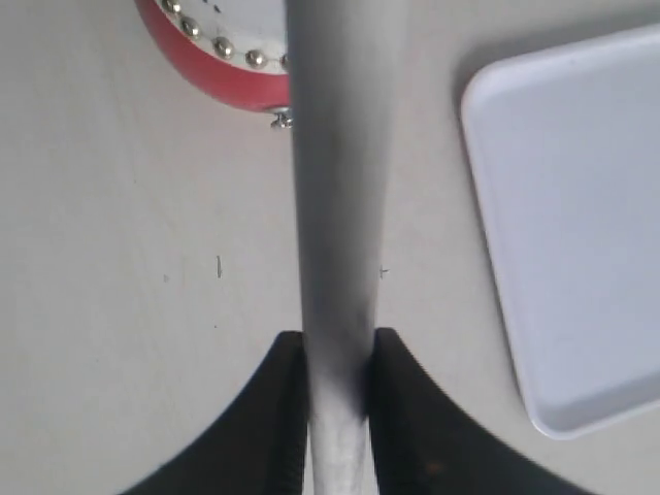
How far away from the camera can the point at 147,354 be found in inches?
12.36

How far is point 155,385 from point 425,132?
0.769 feet

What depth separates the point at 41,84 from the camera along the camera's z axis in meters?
0.294

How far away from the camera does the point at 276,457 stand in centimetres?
7.1

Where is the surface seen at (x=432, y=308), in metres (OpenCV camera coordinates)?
(0.071, 0.055, 0.344)

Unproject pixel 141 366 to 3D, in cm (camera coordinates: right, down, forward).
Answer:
(-11.4, 8.5, 31.4)

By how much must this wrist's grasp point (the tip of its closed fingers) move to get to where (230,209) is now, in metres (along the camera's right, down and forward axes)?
(-0.063, -0.045, 0.196)

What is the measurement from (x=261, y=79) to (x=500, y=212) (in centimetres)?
19.3

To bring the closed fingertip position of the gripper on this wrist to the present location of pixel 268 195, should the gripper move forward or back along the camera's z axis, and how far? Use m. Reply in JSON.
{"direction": "forward", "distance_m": 0.200}

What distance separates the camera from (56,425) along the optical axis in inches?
12.10

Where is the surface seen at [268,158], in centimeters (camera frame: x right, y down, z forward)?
(-3.7, -4.3, 31.8)

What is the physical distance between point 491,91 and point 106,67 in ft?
0.785

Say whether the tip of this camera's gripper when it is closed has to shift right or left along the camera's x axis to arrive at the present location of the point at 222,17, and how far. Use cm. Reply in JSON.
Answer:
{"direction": "left", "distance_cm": 4.5}

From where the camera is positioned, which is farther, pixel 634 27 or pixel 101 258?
pixel 634 27

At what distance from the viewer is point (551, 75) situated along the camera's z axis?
344 mm

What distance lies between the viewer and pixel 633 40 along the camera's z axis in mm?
350

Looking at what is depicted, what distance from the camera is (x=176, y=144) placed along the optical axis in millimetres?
308

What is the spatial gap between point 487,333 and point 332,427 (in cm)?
26.0

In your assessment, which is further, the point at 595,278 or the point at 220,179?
the point at 595,278

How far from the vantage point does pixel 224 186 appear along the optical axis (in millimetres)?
315

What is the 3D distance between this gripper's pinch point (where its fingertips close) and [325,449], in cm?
2.1

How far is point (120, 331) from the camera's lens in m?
0.310

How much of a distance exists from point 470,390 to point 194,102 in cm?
26.4

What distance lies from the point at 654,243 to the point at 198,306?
1.057 ft

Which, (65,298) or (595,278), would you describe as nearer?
(65,298)
